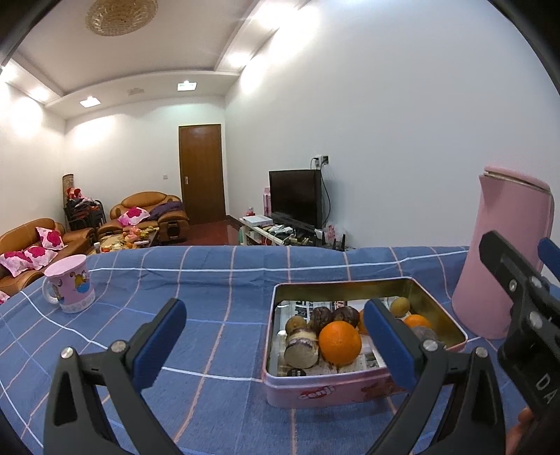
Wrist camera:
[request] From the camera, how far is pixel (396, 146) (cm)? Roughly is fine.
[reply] ~100 cm
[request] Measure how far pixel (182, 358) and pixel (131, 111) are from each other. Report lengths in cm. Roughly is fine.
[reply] ~481 cm
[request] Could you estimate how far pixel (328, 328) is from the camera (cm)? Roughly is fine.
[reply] ~20 cm
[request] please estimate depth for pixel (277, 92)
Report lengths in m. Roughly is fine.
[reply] ~2.01 m
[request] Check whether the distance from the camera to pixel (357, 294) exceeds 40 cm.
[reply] no
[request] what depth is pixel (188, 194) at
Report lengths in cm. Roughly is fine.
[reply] ~405 cm
